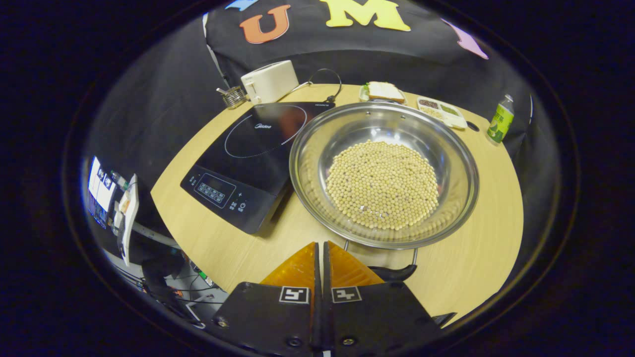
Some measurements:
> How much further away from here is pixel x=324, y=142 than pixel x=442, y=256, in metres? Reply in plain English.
Pixel x=324, y=142 is more remote from the camera than pixel x=442, y=256 by 0.115 metres.
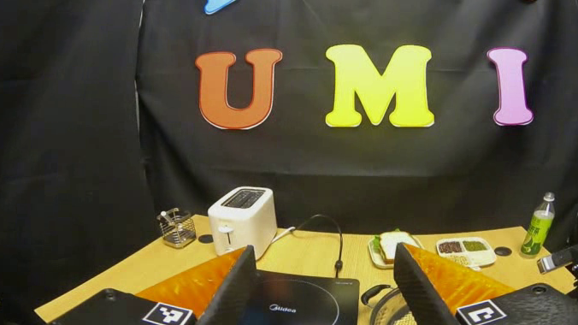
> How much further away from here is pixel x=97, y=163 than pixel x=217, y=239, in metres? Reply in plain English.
Pixel x=97, y=163 is more remote from the camera than pixel x=217, y=239 by 0.109 metres.
